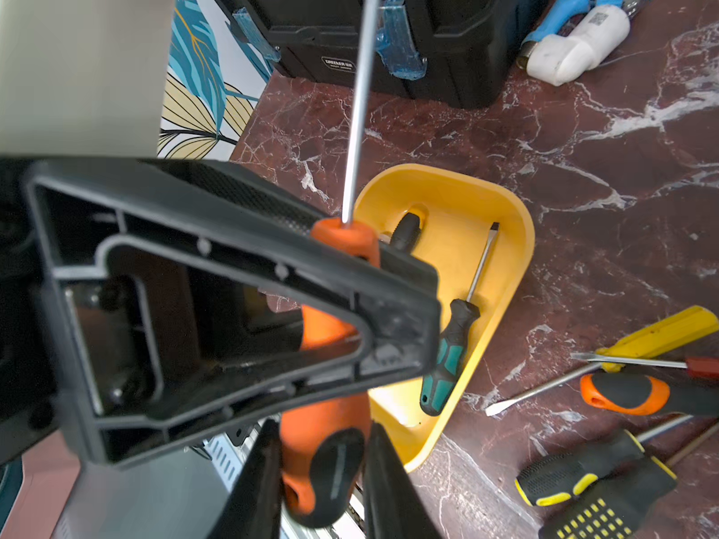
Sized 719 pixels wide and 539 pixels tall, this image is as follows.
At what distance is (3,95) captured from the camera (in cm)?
6.0

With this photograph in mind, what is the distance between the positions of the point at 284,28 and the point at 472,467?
1.642 feet

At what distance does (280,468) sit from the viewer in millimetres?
71

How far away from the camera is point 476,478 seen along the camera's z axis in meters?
0.28

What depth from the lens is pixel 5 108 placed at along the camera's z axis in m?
0.06

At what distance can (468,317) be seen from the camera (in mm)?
283

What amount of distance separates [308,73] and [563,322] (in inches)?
18.20

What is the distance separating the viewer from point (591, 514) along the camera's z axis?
223 mm

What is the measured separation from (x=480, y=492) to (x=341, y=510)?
250 millimetres

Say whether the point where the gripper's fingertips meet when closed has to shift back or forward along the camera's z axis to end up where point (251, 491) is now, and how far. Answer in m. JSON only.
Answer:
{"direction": "back", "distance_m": 0.035}

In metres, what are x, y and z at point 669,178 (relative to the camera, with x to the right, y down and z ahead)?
(0.243, -0.068, 0.267)

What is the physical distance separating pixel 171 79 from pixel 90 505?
725 mm

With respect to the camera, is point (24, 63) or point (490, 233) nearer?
point (24, 63)

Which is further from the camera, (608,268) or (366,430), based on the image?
(608,268)

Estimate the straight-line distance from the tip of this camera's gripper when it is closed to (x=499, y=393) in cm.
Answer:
23.4

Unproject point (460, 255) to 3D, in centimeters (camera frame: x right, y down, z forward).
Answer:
(10.0, -1.3, 32.0)

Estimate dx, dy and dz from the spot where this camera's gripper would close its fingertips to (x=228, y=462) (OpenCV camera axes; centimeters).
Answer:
(-16.5, 18.9, 29.3)

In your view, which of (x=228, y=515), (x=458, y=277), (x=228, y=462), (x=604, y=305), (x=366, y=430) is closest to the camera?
(x=228, y=515)

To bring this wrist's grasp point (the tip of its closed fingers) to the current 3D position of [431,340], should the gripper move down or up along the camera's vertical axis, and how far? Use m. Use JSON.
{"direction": "up", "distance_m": 0.036}

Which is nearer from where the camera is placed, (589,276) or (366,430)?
(366,430)

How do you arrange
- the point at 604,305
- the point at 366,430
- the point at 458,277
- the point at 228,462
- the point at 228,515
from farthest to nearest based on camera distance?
the point at 228,462
the point at 458,277
the point at 604,305
the point at 366,430
the point at 228,515

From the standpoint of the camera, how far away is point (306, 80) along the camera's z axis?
1.680ft

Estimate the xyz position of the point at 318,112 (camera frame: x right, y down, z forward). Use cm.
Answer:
(-6.7, -23.4, 47.8)

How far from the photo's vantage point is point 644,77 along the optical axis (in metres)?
0.29

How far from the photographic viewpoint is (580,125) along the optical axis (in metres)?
0.30

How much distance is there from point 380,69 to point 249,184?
342 millimetres

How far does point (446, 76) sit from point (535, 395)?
0.29 m
